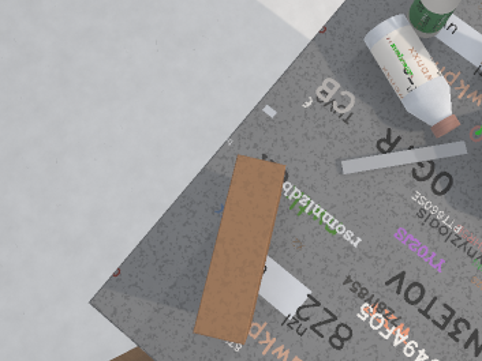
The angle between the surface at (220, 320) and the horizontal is 0 deg.
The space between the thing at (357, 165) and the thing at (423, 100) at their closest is 0.5 in.
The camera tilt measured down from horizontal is 81 deg.
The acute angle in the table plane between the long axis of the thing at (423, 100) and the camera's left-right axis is 62 deg.
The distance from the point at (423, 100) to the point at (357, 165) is 4.1 in.
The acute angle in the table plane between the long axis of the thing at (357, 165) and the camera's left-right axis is 9 deg.
